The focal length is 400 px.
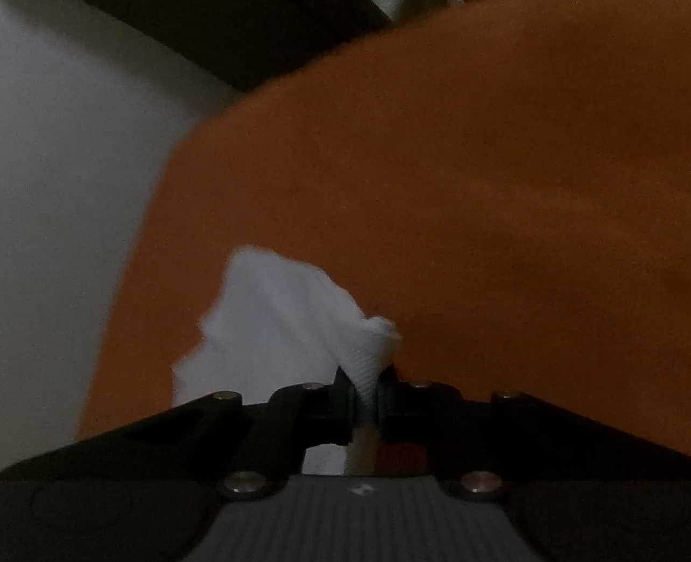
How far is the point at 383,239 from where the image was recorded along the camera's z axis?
324 mm

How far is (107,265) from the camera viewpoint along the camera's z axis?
3.191 ft

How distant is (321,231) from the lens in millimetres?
382

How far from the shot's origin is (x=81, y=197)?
0.90 metres

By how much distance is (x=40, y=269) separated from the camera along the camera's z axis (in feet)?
2.74

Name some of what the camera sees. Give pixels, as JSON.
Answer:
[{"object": "pale floor", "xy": [16, 150]}, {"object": "orange sheet", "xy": [501, 177]}, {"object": "white cloth", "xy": [269, 306]}]

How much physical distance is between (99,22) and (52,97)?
10.60 inches

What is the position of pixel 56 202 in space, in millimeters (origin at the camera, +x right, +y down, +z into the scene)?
(-787, -203, 850)

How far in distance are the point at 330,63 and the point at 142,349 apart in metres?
0.57

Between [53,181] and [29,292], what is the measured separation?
304 millimetres

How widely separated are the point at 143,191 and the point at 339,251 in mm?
917

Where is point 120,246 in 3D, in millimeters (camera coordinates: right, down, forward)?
(-640, -93, 995)

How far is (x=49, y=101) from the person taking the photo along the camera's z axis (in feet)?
2.56

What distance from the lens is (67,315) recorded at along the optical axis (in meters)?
0.90

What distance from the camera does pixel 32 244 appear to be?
81.5 centimetres
